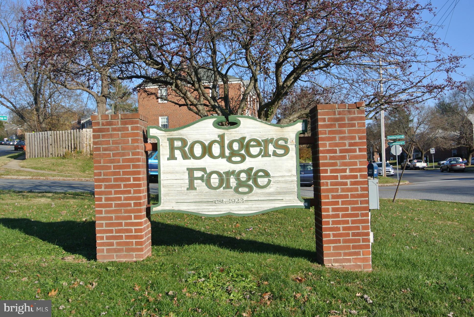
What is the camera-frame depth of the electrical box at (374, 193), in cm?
548.0
